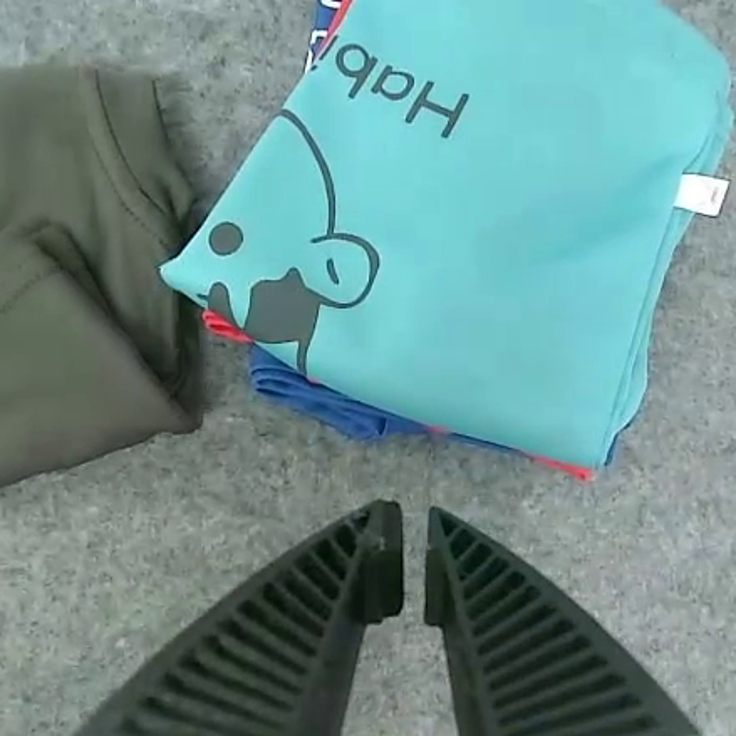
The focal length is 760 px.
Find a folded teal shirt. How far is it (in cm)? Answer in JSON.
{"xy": [475, 220], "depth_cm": 23.7}
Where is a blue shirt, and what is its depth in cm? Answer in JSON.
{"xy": [316, 401], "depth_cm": 27.2}
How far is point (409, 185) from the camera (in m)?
0.240
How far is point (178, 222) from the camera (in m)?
0.277
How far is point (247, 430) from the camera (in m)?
0.278
